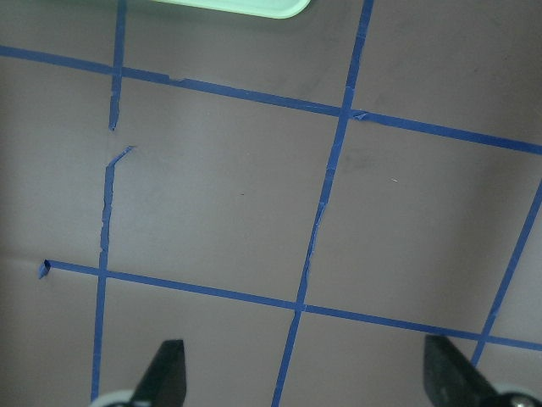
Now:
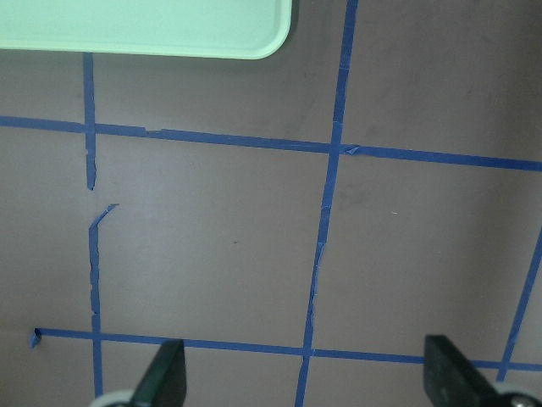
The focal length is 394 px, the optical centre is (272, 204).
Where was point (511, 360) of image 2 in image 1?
[491, 334]
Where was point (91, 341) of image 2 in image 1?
[96, 277]
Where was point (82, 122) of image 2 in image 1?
[110, 64]
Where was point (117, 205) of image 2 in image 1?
[135, 147]
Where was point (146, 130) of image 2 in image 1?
[170, 78]
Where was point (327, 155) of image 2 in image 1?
[337, 118]
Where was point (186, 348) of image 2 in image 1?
[186, 292]
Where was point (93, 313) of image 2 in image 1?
[102, 250]
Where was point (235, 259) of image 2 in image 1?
[241, 211]
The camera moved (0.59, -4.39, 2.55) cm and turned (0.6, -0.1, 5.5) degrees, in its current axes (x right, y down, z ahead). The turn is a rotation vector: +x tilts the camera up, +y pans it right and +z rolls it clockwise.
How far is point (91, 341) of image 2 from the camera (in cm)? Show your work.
In image 1: (96, 277)
Lens distortion: small
With the camera's turn undone = (96, 277) rotated by (-0.6, 0.1, -5.5) degrees = (104, 298)
Shift in y = 298 - 341 = -43 px
Pixels from centre = 298 - 204 = 94 px
Depth = (focal length * move down - pixels from centre * move ahead) / shift = (394 * (-4.39) - 94 * 2.55) / (-43) = (-1729.66 - 239.7) / (-43) = -1969.36 / (-43) = 45.8 cm
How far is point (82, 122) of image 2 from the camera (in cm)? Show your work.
In image 1: (110, 64)
Lens distortion: small
With the camera's turn undone = (110, 64) rotated by (-0.6, 0.1, -5.5) degrees = (99, 85)
Shift in y = 85 - 122 = -37 px
Pixels from centre = 85 - 204 = -119 px
Depth = (focal length * move down - pixels from centre * move ahead) / shift = (394 * (-4.39) - (-119) * 2.55) / (-37) = (-1729.66 - (-303.45)) / (-37) = -1426.21 / (-37) = 38.5 cm
